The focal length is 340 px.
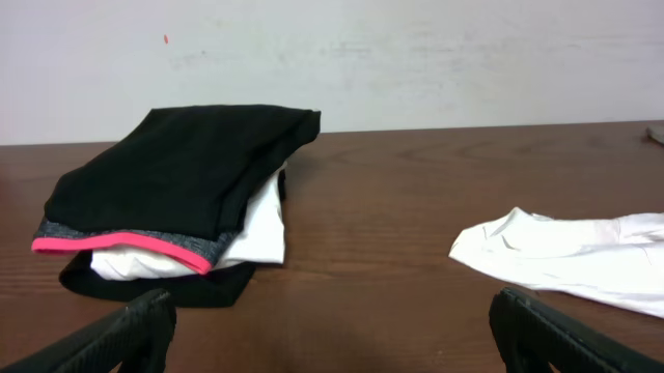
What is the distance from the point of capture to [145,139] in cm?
35.5

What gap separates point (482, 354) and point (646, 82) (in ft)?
2.189

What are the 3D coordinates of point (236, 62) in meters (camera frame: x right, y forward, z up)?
(-0.161, 0.548, 0.204)

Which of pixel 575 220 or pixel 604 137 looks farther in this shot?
pixel 604 137

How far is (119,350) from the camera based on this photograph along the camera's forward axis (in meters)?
0.071

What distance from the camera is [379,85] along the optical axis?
1.916 ft

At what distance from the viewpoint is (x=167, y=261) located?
28.2cm

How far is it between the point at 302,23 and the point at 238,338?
1.499 feet

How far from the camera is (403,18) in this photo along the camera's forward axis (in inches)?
20.87

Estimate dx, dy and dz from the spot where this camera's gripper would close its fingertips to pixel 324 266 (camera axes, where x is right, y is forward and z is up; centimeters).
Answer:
(-0.9, 23.9, -4.5)

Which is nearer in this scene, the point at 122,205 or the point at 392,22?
the point at 122,205

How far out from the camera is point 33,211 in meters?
0.420

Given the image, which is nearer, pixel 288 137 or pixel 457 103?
pixel 288 137

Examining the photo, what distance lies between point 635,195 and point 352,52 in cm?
44.8

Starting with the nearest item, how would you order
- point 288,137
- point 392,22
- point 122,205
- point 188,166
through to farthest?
point 122,205
point 188,166
point 288,137
point 392,22

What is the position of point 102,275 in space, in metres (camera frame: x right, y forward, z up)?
(-0.202, 0.290, -0.076)

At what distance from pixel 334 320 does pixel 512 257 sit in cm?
18.9

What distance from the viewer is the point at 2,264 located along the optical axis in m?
0.342

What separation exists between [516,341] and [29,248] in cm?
46.9

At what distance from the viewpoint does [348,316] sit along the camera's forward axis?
0.936 ft

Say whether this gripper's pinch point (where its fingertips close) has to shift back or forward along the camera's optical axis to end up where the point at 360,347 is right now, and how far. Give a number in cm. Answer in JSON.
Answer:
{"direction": "forward", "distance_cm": 16.6}

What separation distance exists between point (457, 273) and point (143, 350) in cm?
29.8

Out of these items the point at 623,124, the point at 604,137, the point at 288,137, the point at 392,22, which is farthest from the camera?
the point at 623,124

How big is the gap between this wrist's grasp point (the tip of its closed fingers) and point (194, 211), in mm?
211

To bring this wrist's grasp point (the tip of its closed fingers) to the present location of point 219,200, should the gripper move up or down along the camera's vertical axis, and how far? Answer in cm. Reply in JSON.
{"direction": "up", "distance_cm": 2.3}

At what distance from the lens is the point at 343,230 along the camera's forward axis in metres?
0.383

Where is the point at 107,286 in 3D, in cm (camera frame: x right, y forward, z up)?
(-20.6, 30.2, -9.0)
